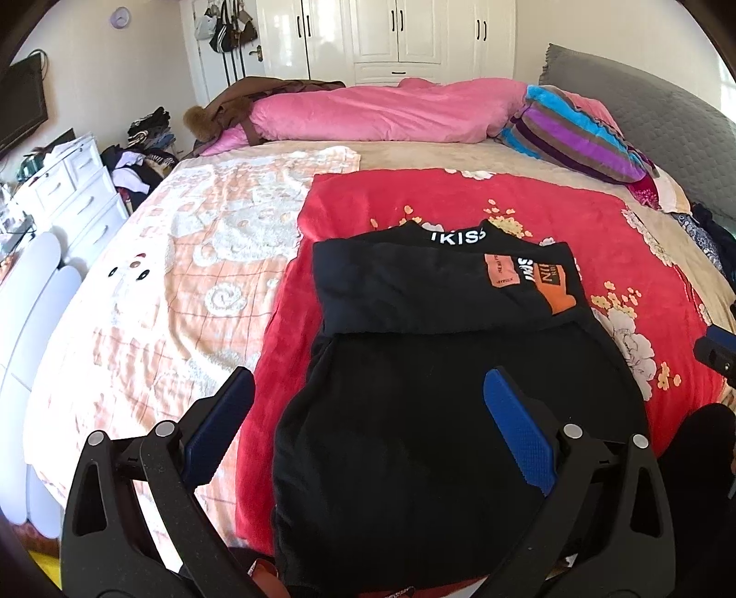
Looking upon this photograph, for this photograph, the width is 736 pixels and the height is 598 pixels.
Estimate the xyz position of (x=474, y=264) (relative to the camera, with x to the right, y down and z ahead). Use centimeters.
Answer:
(14.4, -3.9, 36.0)

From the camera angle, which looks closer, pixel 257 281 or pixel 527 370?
pixel 527 370

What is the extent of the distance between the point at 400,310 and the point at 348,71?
2559 mm

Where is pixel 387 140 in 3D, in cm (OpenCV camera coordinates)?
(6.1, -47.2, 78.6)

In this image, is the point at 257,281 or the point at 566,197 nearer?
the point at 257,281

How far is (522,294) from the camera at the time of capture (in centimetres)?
31.7

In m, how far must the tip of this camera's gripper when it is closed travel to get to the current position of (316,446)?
0.126

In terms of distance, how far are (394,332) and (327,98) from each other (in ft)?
2.841

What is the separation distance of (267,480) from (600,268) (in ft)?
1.878

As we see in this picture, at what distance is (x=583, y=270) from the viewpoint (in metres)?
0.379

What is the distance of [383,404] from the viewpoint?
0.242 metres

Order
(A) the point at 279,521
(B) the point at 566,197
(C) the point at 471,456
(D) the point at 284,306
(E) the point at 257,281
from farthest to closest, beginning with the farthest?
1. (B) the point at 566,197
2. (E) the point at 257,281
3. (D) the point at 284,306
4. (C) the point at 471,456
5. (A) the point at 279,521

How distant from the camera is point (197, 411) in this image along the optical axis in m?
0.074

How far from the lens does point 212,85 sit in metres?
2.148

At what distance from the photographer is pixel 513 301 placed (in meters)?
0.314

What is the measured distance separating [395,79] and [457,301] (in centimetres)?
256.9

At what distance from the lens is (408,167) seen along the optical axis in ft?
2.154

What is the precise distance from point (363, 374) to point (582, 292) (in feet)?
1.070

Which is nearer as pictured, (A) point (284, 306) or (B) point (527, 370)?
(B) point (527, 370)

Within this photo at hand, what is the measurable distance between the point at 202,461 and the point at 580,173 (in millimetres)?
1091

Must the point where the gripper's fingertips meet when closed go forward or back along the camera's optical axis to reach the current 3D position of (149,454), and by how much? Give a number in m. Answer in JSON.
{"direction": "back", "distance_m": 0.080}

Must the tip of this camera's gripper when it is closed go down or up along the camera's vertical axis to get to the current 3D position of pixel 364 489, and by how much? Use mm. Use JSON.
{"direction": "down", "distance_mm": 124}

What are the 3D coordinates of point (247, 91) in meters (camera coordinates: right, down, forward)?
(-0.435, -0.731, 0.767)

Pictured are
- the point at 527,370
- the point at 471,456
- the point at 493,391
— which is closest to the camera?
the point at 493,391

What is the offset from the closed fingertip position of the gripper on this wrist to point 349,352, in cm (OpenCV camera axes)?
(-1.8, 2.5, 15.1)

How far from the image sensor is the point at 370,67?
1912 millimetres

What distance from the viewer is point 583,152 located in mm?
609
